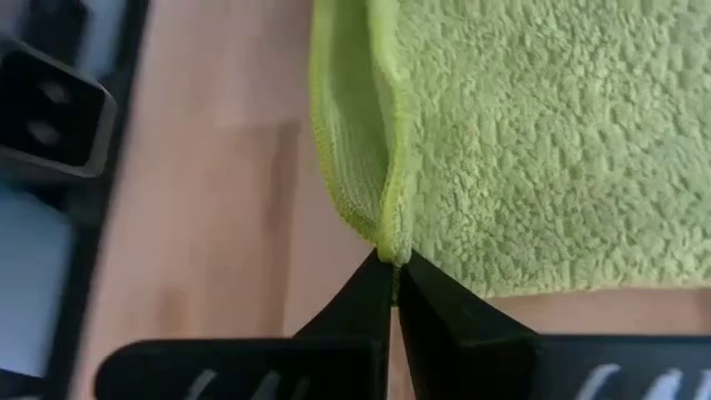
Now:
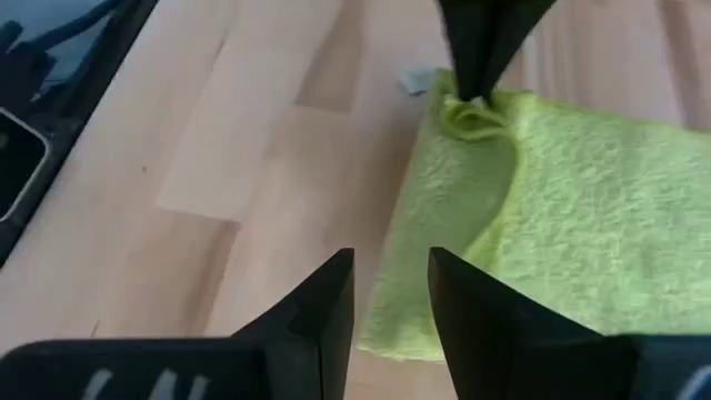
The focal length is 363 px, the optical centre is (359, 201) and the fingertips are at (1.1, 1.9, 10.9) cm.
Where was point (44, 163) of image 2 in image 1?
[107, 108]
